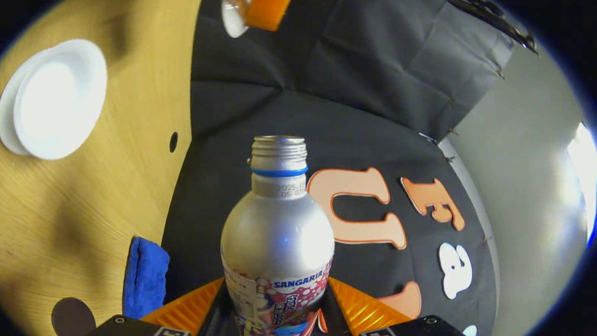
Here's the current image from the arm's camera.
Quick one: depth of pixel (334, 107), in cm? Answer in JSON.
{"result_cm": 74.5}
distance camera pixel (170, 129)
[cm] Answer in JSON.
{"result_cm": 40.9}
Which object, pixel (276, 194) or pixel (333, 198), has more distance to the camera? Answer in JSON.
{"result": "pixel (333, 198)"}
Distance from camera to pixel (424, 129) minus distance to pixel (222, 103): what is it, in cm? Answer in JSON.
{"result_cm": 41.7}
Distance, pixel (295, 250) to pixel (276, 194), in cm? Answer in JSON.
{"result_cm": 2.9}
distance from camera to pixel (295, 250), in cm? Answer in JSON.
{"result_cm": 8.3}
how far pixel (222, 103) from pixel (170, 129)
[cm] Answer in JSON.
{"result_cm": 23.1}
